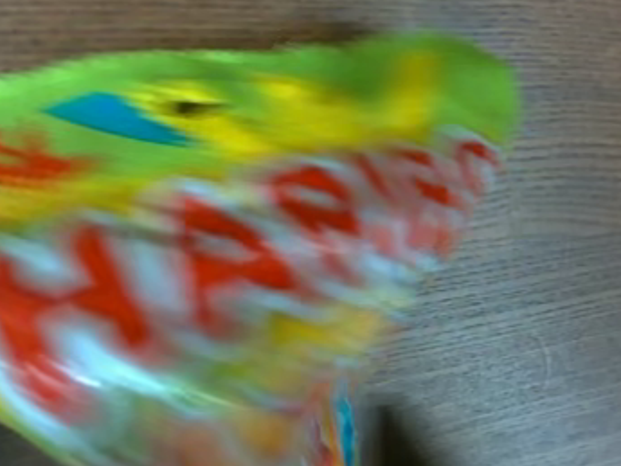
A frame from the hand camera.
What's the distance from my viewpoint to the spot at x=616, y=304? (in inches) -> About 9.0 inches.
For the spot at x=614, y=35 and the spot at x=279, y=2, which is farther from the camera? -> The spot at x=614, y=35.
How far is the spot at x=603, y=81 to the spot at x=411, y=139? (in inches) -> About 4.3 inches.
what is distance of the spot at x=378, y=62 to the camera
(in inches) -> About 5.0 inches.
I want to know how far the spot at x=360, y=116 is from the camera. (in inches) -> About 4.9 inches.
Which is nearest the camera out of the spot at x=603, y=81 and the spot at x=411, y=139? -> The spot at x=411, y=139.
